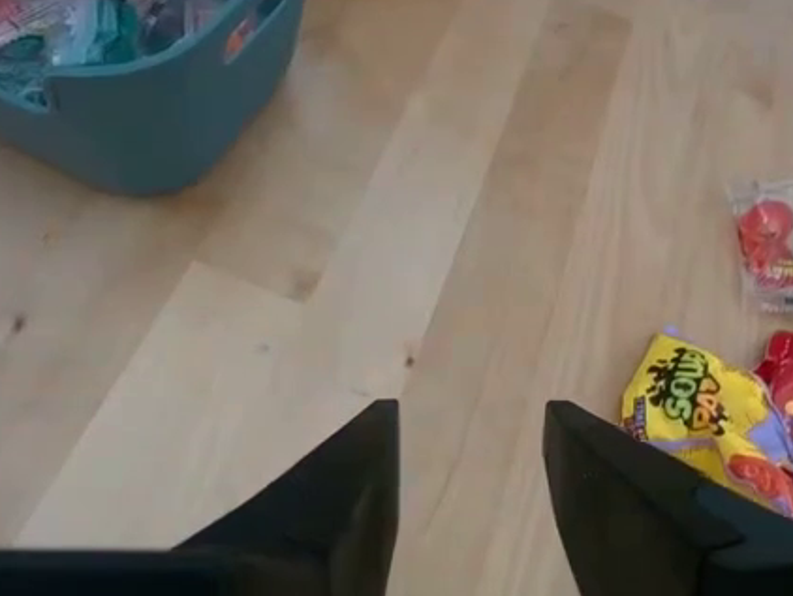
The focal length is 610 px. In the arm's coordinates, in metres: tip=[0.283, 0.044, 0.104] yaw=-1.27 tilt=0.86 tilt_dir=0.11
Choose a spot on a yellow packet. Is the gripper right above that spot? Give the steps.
Yellow packet: at (699, 414)
Where the gripper would land: (389, 530)
Error right in the image ≈ 0.107 m
Error up in the image ≈ 0.039 m
Image right, in the arm's axes = (cos(yaw), sin(yaw)) = (cos(-1.27), sin(-1.27)) = (0.296, -0.955)
Image up, in the arm's axes = (-sin(yaw), cos(yaw)) = (0.955, 0.296)
Move = error right * image right + error up * image up = 0.107 * (0.296, -0.955) + 0.039 * (0.955, 0.296) = (0.069, -0.091) m
New position = tip + move = (0.283, 0.044) + (0.069, -0.091) = (0.352, -0.047) m
Distance to move = sqrt(0.069^2 + (-0.091)^2) = 0.114 m
Lined up (within 0.02 m)? 0.114 >= 0.02, so no
